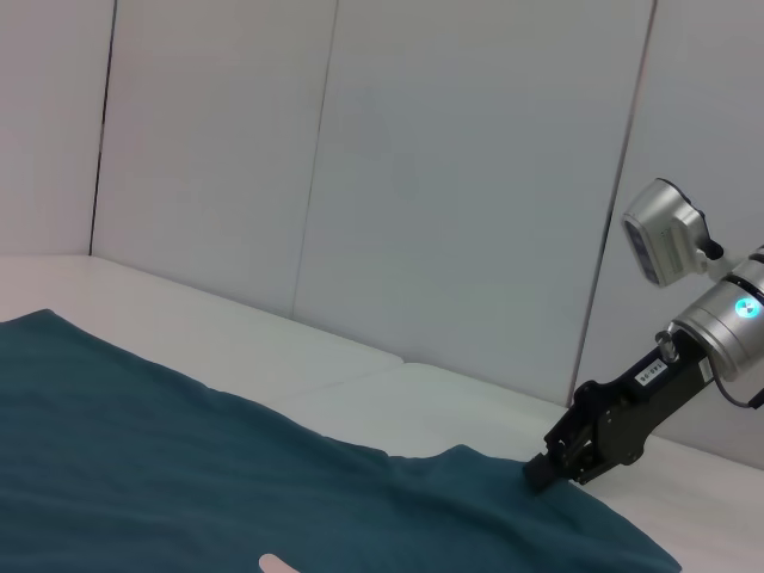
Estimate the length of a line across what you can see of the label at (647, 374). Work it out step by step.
Physical span: about 2.2 cm
Opposite edges: (639, 381), (663, 362)
Span in the image = sqrt((663 - 639)^2 + (381 - 362)^2) = 31 px
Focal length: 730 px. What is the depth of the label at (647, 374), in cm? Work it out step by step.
Depth = focal length * physical span / span in the image = 730 * 2.2 / 31 = 51.8 cm
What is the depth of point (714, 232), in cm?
72.2
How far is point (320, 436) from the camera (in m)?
0.560
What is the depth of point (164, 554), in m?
0.380
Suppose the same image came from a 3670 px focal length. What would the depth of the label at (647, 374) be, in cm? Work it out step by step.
Depth = focal length * physical span / span in the image = 3670 * 2.2 / 31 = 260.5 cm
